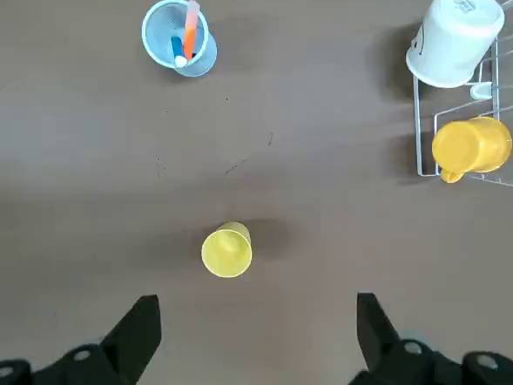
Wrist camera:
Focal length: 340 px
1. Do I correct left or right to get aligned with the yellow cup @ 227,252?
Left
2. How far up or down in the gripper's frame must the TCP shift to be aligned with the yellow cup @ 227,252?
11.8 centimetres down
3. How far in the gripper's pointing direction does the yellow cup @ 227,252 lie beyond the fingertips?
40.1 centimetres
